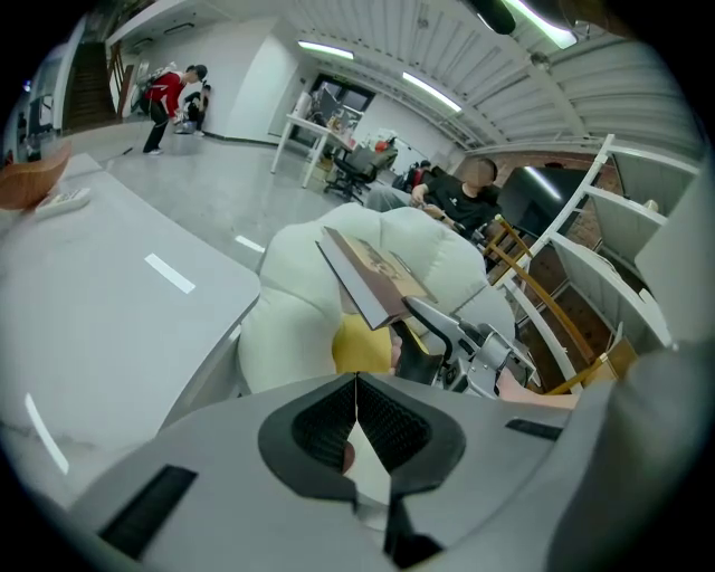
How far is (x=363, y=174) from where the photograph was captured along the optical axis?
2048 millimetres

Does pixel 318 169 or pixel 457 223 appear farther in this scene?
pixel 318 169

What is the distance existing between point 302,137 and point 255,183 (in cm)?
376.9

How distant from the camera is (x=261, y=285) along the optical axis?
0.320 metres

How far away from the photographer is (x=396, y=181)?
10.090ft

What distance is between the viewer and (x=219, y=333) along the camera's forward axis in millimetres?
136

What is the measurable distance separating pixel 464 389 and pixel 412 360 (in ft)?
0.303

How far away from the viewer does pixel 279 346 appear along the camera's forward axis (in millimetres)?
258

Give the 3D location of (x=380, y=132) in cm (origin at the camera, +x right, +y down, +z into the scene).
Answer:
(33.4, -224.8, 190.4)

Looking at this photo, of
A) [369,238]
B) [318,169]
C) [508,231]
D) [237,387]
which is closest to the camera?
[237,387]

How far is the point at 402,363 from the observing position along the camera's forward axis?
0.219m

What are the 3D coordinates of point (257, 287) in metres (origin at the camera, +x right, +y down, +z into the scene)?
(-0.123, -0.002, 0.193)

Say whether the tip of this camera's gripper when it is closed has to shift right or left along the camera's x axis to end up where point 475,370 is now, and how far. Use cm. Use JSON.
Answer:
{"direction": "right", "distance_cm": 10.3}

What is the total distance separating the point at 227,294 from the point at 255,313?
0.118 m

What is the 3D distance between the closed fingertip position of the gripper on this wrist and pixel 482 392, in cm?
10.9

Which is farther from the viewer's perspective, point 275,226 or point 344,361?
point 275,226

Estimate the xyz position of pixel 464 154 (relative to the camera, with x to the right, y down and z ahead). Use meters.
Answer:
(2.822, -3.555, 3.334)

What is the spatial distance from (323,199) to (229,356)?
82.52 inches

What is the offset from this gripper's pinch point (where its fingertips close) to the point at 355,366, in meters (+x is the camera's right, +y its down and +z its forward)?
(-0.011, 0.129, 0.267)

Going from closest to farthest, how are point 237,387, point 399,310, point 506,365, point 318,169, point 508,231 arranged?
point 506,365
point 399,310
point 237,387
point 508,231
point 318,169

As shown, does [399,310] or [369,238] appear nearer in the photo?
[399,310]

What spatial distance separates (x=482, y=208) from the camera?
3.521ft

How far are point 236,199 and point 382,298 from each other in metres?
1.448

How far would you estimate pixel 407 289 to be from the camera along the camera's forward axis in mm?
263

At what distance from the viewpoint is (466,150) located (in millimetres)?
3227

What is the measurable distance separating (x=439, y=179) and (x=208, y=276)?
1.577 m

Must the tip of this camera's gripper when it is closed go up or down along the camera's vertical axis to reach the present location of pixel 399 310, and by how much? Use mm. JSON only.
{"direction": "up", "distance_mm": 28}
